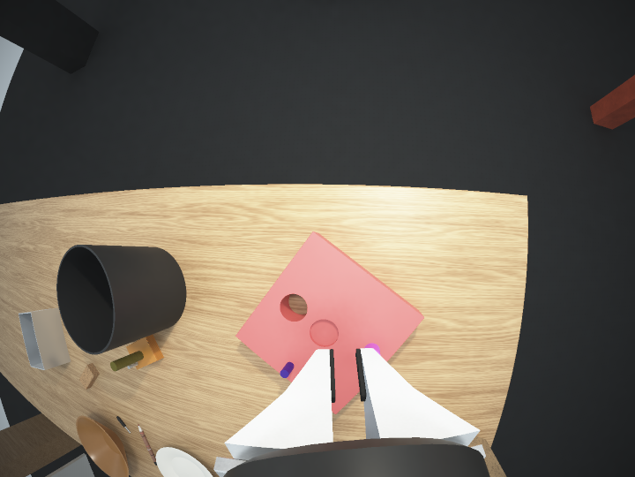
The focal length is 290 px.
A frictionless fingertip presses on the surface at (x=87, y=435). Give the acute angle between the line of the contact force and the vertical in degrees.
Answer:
~42°
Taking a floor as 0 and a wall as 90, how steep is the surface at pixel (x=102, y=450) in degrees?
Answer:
~41°
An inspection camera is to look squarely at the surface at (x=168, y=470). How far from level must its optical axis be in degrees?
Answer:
~69°
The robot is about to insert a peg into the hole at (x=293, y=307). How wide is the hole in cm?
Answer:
~3.4 cm
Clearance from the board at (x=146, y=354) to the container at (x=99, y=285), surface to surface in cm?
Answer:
~1.0 cm
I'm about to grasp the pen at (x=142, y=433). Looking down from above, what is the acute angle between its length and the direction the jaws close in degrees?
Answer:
~77°
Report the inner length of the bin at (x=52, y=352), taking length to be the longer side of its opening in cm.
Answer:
~12.5 cm
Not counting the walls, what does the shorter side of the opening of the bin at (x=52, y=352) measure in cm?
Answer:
~8.6 cm
